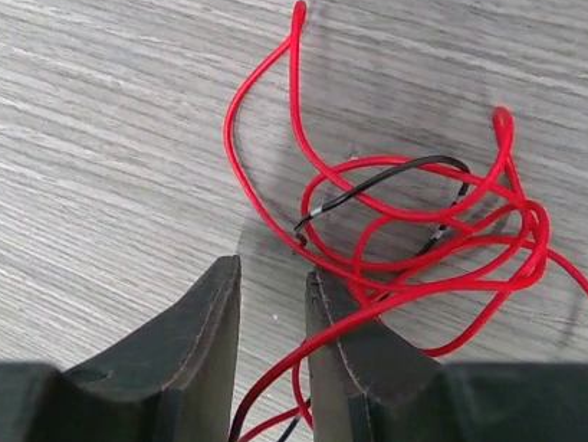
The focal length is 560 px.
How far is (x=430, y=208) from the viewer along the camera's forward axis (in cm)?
13.8

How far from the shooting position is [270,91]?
142 mm

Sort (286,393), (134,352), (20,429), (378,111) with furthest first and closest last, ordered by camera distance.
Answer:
(286,393)
(378,111)
(134,352)
(20,429)

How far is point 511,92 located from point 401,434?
9.8 cm

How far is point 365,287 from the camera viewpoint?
0.143 meters

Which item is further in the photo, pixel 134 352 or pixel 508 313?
pixel 508 313

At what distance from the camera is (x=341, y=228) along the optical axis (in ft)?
0.480

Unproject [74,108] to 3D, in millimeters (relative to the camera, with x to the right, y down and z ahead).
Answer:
(-64, -33, 162)

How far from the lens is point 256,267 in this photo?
6.18 inches

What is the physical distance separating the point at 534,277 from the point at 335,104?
0.200 feet

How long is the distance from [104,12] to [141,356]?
0.106 meters

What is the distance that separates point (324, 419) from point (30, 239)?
125 mm

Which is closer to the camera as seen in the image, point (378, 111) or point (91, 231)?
point (378, 111)

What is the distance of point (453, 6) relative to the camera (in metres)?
0.124

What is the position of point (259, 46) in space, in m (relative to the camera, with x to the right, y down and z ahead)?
(-0.009, -0.044, 0.140)

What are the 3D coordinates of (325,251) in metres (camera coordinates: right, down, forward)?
(0.008, 0.008, 0.148)

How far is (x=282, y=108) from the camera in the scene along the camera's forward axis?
0.142 metres

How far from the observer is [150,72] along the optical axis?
15.1 centimetres

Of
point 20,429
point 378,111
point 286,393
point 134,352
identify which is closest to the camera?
point 20,429

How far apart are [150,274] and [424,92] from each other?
0.095 metres

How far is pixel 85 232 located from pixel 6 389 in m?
0.146

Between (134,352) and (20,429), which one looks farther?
(134,352)

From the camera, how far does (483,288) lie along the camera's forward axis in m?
0.128
